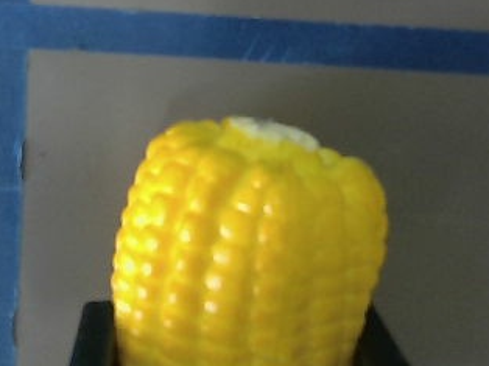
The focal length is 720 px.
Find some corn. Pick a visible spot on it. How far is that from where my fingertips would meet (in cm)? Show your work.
Where the fingertips would meet: at (223, 340), depth: about 16.0 cm
Corn: at (251, 239), depth: about 12.4 cm
Ahead = object depth - fingertip depth = 12.4 - 16.0 = -3.6 cm
Right of the fingertips: about 0.2 cm
Down from the fingertips: about -3.1 cm
Straight-line distance = sqrt(ahead^2 + right^2 + down^2) = sqrt((-3.6)^2 + 0.2^2 + (-3.1)^2) = 4.8 cm
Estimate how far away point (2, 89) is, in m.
0.160
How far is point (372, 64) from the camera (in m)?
0.160
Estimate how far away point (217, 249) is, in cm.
12.5
